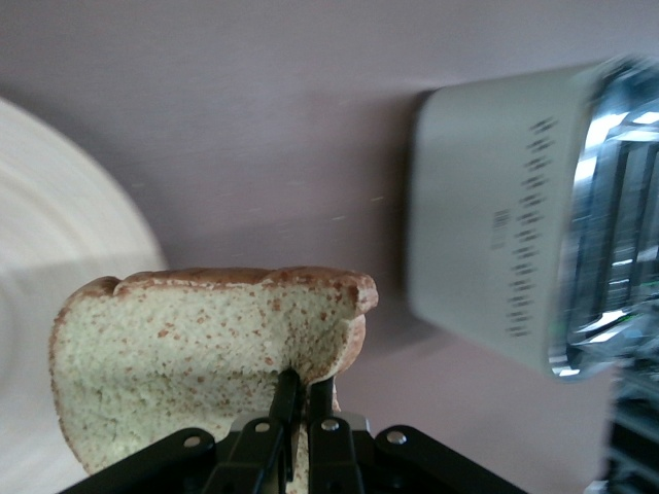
is the camera less than 38 cm away from the plate located at (51, 268)
Answer yes or no.
Yes
Depth reading at point (192, 402)? No need to be exact.
Around 16 cm.
I need to know which is nearer the camera, the speckled bread located at (196, 355) or point (135, 24).
That would be the speckled bread located at (196, 355).
Depth reading at point (475, 436)? No need to be exact.
About 58 cm from the camera.
What is the distance between the camera and point (580, 173)? No need to be exact.
That's 27 cm.
the depth at point (108, 22)? No need to be exact.
Roughly 24 cm from the viewpoint.
